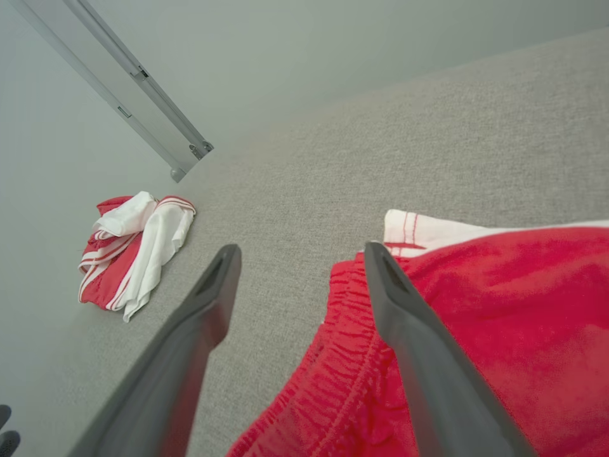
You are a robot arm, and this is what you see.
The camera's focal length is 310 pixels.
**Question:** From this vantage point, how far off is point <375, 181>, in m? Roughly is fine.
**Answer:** roughly 0.24m

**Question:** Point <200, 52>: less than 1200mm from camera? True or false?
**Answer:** true

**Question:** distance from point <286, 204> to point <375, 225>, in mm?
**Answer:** roughly 98mm

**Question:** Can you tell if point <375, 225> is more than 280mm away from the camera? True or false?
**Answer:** false

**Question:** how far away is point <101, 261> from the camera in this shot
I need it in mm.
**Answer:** roughly 352mm

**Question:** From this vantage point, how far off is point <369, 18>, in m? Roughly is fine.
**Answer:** roughly 0.54m

